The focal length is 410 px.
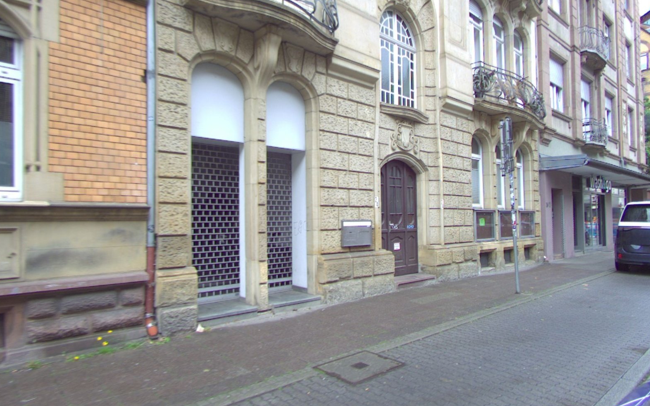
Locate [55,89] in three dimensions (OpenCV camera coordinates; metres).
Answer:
(-2.91, -1.18, 4.24)

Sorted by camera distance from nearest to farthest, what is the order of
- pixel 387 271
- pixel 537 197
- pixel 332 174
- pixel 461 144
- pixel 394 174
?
pixel 332 174
pixel 387 271
pixel 394 174
pixel 461 144
pixel 537 197

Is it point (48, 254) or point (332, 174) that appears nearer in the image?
point (48, 254)

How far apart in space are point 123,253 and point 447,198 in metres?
7.31

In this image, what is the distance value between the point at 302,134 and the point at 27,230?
4309 millimetres

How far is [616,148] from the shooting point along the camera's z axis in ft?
68.0

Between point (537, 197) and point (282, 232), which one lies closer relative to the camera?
point (282, 232)

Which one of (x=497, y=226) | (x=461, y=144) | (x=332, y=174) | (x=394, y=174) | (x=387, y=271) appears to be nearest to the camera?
(x=332, y=174)

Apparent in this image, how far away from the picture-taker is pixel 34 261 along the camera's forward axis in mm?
4043

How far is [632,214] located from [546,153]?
3453 mm

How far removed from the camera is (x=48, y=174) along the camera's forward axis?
415 centimetres

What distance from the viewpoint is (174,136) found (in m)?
5.13

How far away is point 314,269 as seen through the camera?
6.89 m

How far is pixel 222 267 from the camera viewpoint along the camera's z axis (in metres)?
7.84

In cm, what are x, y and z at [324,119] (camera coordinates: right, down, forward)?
(-2, -136, 704)

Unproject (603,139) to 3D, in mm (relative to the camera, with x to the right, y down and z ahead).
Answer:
(11083, -2418, 17341)

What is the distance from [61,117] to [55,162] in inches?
19.0

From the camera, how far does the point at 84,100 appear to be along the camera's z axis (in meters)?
4.44

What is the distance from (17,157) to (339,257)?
4.78m

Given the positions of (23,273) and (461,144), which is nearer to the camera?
(23,273)

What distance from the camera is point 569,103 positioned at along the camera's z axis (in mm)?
16339

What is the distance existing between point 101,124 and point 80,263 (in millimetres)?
1542

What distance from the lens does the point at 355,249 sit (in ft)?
24.6
